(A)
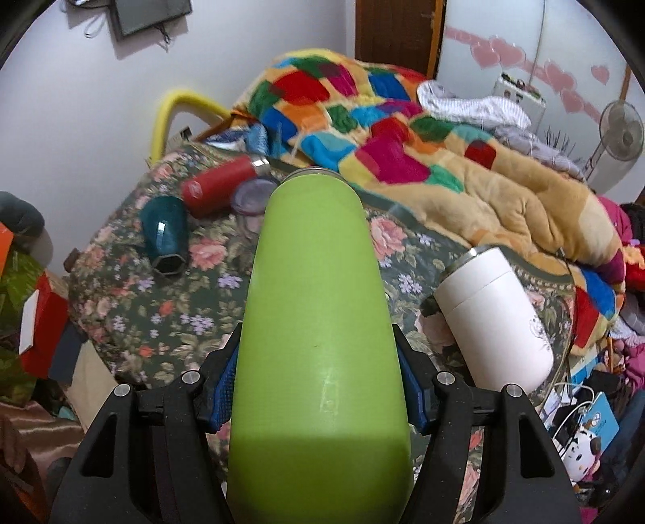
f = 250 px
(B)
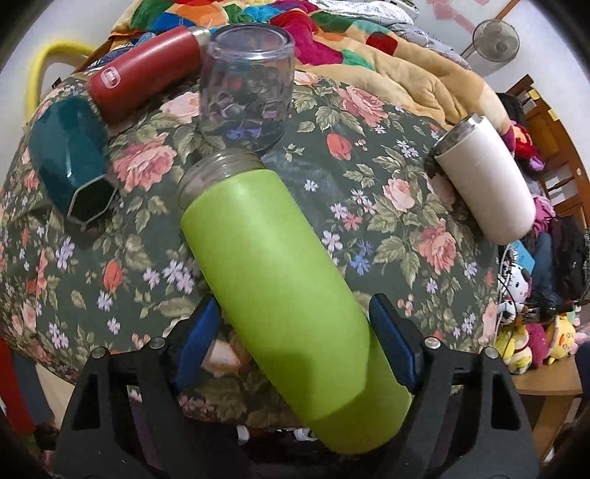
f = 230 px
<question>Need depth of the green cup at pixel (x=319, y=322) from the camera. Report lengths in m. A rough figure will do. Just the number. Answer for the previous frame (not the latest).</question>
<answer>0.07</answer>
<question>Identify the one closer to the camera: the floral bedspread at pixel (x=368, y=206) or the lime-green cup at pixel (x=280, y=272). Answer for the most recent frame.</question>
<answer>lime-green cup</answer>
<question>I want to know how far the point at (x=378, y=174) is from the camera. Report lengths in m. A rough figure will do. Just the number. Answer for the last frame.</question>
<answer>0.19</answer>
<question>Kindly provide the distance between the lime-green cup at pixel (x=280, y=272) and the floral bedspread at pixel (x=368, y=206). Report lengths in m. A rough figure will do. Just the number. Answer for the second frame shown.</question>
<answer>0.12</answer>
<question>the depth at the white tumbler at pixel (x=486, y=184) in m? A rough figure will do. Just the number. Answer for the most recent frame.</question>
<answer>0.16</answer>
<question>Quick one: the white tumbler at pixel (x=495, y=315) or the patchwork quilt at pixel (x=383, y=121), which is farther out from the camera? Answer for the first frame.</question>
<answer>patchwork quilt</answer>
